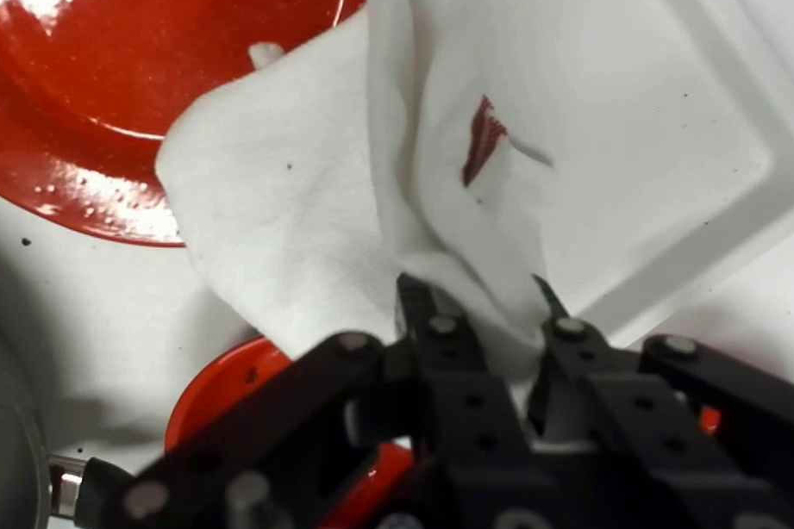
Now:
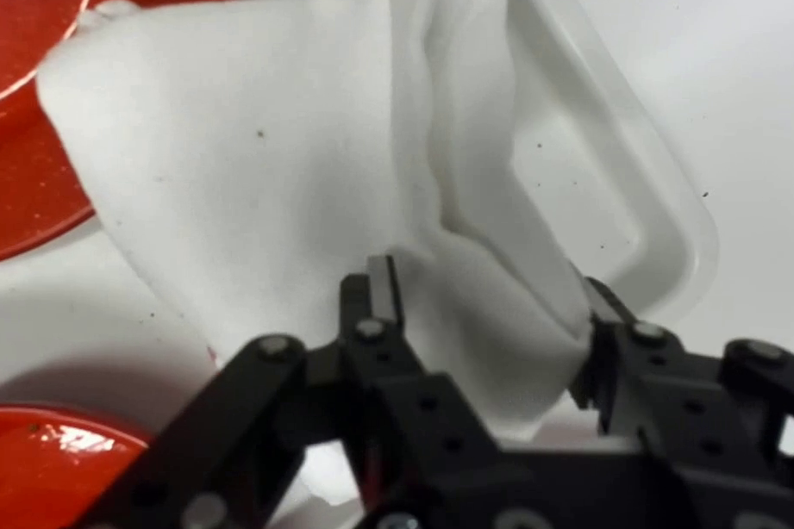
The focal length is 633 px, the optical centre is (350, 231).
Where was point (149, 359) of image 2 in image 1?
hidden
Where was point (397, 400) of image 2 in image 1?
on the gripper
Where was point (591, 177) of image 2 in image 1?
[728, 114]
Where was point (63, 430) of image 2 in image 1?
hidden
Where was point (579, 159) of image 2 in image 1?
[718, 102]
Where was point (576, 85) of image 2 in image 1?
[721, 48]
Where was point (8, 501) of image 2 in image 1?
hidden
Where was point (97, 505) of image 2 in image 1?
on the gripper
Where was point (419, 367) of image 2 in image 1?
on the gripper
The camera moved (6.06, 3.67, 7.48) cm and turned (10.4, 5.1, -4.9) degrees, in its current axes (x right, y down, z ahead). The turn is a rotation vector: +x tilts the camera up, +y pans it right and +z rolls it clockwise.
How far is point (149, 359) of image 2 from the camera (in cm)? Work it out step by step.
Same point in image 1: hidden, so can't triangulate
Estimated depth ≈ 25.1 cm
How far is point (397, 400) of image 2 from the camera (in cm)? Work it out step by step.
Same point in image 1: it moves with the camera, so can't triangulate
Estimated depth ≈ 9.9 cm
